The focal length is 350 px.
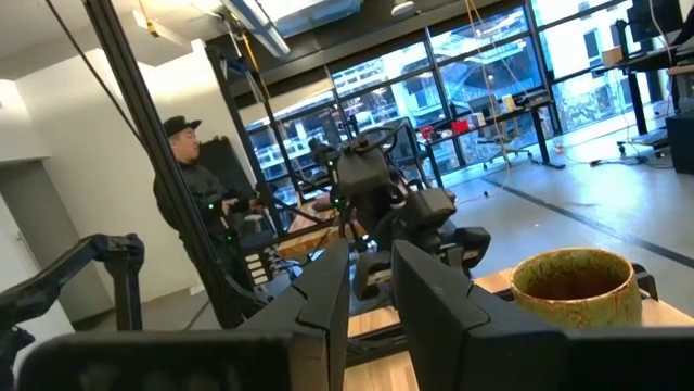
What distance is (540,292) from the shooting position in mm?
371

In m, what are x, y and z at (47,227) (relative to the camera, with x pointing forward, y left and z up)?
(4.283, 3.662, -0.403)

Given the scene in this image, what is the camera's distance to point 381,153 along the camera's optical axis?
17.01 inches

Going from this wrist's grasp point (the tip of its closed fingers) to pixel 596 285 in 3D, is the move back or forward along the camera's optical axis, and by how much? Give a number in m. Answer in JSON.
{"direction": "forward", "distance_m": 0.241}

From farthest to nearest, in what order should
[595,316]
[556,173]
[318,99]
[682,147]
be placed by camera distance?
[318,99]
[556,173]
[682,147]
[595,316]

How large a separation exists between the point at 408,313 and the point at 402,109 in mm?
4893

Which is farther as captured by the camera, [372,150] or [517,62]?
[517,62]

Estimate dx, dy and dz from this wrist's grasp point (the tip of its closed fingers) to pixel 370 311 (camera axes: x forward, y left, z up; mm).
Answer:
(797, -56, -281)

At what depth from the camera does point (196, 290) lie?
4600 millimetres

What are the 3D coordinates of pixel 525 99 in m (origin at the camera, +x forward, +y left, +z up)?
(4.580, -2.368, 1.249)

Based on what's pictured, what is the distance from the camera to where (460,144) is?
15.926ft

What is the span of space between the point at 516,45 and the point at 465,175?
179.6 centimetres

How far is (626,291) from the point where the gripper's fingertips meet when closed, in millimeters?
293

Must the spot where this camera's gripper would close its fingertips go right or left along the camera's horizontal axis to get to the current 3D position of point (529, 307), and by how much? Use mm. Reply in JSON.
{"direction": "right", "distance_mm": 160}

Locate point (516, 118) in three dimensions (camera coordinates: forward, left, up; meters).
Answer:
(4.746, -2.333, 1.028)

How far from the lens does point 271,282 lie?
198.6 centimetres

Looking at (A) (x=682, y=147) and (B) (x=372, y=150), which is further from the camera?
(A) (x=682, y=147)

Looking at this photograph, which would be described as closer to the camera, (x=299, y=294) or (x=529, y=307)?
(x=299, y=294)

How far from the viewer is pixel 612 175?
3517mm

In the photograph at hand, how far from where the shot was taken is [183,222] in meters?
0.682

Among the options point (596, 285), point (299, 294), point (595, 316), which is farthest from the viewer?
point (596, 285)

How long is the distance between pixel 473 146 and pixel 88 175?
5.020 metres

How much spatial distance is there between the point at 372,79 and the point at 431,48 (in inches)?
33.81

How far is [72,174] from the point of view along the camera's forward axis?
171.60 inches

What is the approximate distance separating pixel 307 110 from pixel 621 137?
3.936 m

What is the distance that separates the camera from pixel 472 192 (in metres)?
4.515

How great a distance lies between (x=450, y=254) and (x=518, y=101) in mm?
4913
